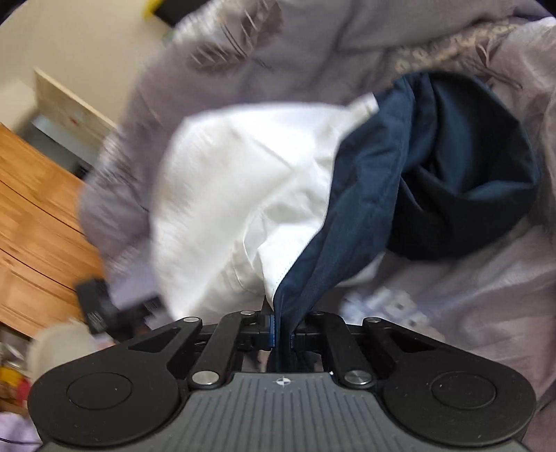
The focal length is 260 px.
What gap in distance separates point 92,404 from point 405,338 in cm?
9.0

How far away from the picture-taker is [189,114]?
1.349 feet

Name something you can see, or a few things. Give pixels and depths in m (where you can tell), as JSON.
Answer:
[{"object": "rumpled lilac duvet", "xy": [469, 296], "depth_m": 0.158}, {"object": "pale cabinet", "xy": [66, 107]}, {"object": "wooden floor", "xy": [31, 215]}]

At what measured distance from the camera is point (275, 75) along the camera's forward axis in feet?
1.070

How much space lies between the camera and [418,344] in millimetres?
69

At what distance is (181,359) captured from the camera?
0.066 meters

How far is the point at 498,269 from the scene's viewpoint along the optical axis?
0.148 m

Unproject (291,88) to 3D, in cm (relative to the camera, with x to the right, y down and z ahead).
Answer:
(1.4, -21.8, 34.0)

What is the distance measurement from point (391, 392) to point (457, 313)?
0.525ft

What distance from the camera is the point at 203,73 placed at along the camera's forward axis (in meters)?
0.345

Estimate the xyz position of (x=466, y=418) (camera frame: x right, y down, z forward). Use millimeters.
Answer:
(39, 38, 34)

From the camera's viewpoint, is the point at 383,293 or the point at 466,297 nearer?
the point at 466,297

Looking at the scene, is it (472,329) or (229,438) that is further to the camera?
(472,329)

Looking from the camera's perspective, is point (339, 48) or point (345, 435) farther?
point (339, 48)

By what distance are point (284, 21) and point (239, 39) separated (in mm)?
71

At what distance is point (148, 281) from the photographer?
1.855ft

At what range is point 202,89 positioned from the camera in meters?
0.367
